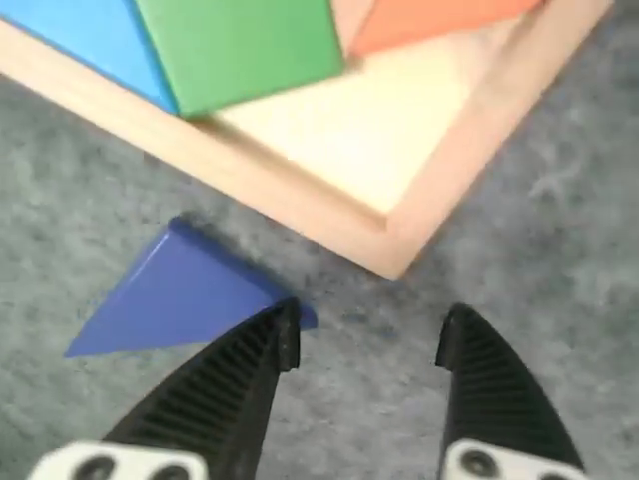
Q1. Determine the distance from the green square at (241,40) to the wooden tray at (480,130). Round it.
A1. 5cm

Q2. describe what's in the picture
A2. A gripper is open over a grey surface next to a dark blue triangular piece, with the corner of a wooden tray holding blue, green and orange pieces above it.

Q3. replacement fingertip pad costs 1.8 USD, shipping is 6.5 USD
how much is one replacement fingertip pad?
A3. 1.8 USD

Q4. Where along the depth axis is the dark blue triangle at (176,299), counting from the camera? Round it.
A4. 12cm

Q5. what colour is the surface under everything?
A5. The surface is a mottled grey.

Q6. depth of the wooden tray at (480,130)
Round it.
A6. 10cm

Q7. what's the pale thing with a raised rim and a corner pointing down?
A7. A wooden puzzle tray

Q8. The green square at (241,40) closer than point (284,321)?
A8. yes

